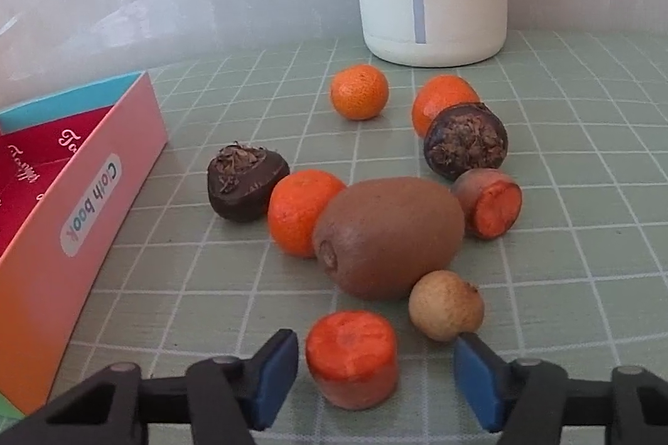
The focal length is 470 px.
[request] Say the depth of the brown kiwi at (382, 232).
A. 0.16 m B. 0.08 m
[reply] A. 0.16 m
[request] I'd like to know the width of the brown kiwi at (382, 232).
A. 0.06 m B. 0.03 m
[reply] A. 0.06 m
